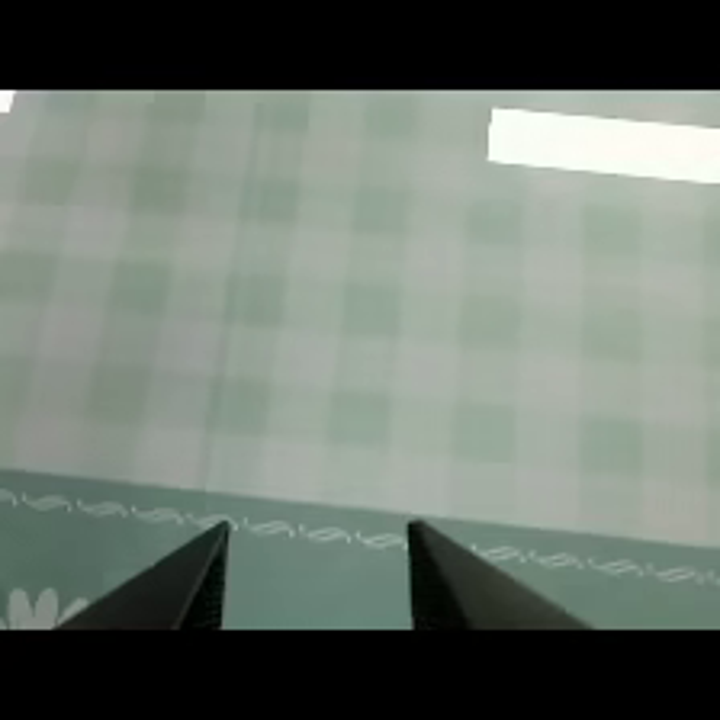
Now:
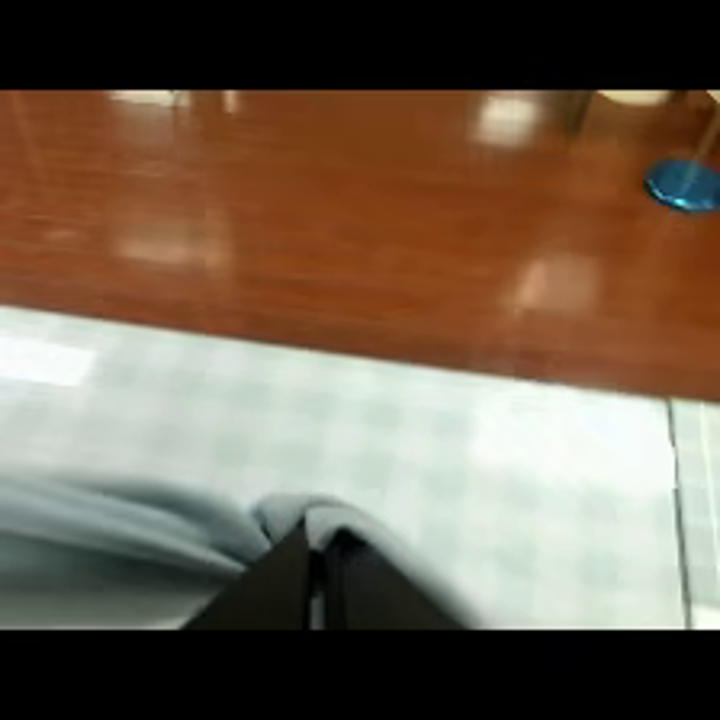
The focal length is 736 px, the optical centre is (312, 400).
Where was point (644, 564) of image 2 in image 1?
out of view
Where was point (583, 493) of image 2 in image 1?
out of view
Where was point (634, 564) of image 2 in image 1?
out of view
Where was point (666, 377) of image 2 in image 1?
out of view
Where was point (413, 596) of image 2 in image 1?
on the gripper
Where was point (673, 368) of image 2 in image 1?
out of view
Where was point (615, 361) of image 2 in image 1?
out of view
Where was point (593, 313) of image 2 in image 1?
out of view
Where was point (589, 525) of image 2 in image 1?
out of view
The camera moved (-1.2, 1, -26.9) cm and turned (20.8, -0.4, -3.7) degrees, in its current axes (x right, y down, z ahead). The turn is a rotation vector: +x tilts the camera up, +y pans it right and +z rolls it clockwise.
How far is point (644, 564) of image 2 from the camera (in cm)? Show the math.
In image 1: out of view, so can't triangulate
Depth ≈ 55.8 cm
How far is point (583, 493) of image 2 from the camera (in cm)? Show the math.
In image 1: out of view, so can't triangulate
Depth ≈ 59.5 cm
